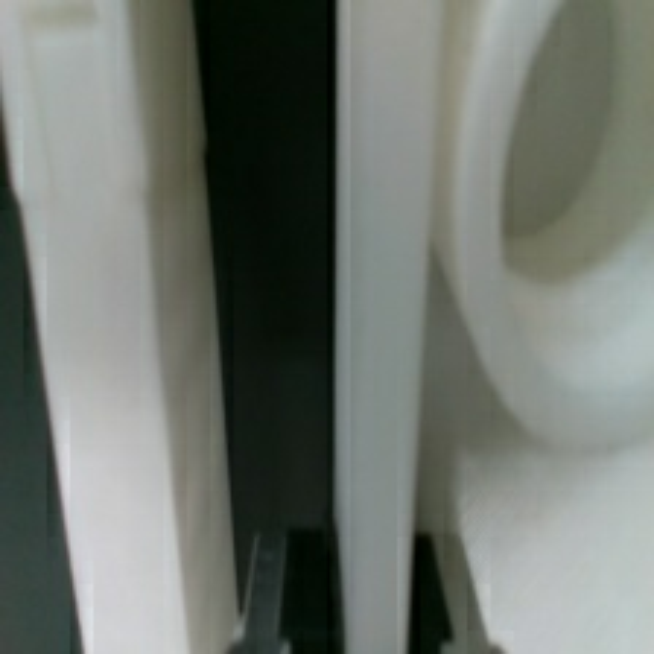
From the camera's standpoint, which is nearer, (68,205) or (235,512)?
(68,205)

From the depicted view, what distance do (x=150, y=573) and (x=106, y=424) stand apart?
1.7 centimetres

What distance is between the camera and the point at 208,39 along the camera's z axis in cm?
9.2

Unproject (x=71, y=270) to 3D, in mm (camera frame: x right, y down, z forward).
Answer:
(-42, -5, 74)

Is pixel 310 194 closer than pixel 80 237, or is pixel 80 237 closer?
pixel 80 237

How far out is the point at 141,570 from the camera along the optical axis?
83 millimetres

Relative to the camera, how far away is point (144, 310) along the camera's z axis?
0.245ft

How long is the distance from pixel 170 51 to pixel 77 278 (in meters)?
0.028

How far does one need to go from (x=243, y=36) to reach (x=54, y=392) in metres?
0.050

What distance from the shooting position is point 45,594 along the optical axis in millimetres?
118

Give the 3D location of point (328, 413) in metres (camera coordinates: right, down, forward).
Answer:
(-0.001, 0.012, 0.105)

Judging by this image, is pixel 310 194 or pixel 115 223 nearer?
pixel 115 223

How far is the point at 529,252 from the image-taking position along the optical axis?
0.253ft

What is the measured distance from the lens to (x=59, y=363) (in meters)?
0.077

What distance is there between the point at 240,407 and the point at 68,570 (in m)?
0.053

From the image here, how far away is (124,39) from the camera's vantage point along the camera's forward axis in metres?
0.069

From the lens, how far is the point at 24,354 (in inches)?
4.18

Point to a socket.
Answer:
(556,176)
